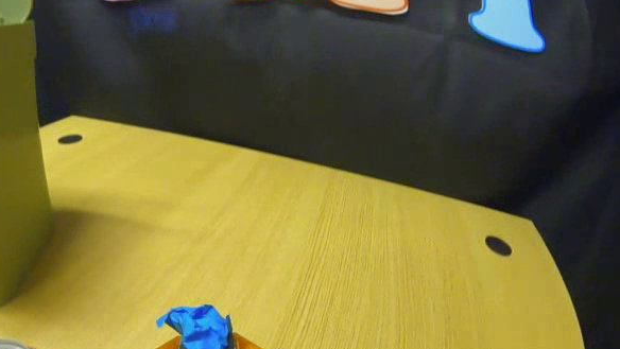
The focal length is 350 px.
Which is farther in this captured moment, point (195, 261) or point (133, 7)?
point (133, 7)

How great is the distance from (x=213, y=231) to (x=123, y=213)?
0.13 m

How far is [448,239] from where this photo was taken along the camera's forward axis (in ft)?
1.68

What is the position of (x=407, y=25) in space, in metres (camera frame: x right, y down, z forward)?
(0.193, -0.299, 0.562)

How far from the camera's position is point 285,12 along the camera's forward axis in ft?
1.92

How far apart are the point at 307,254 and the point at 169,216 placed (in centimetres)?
18.6

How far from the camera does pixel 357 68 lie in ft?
2.01

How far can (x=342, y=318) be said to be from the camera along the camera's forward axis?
32.1cm

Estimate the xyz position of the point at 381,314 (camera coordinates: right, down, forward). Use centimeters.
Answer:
(8.4, 15.9, 33.6)

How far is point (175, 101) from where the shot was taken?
0.70 metres

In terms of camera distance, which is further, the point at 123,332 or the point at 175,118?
the point at 175,118

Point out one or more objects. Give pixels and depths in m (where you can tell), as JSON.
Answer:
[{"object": "blue crumpled paper", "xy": [201, 335]}, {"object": "yellow wooden desk", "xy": [333, 272], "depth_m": 0.389}]

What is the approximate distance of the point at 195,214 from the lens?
0.44 meters

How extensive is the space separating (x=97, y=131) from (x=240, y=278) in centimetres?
57.8

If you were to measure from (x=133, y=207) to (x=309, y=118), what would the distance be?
382mm

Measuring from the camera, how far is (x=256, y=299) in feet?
1.05

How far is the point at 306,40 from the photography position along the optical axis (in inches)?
23.81

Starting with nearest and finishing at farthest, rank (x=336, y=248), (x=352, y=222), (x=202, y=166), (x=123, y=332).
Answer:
1. (x=123, y=332)
2. (x=336, y=248)
3. (x=352, y=222)
4. (x=202, y=166)
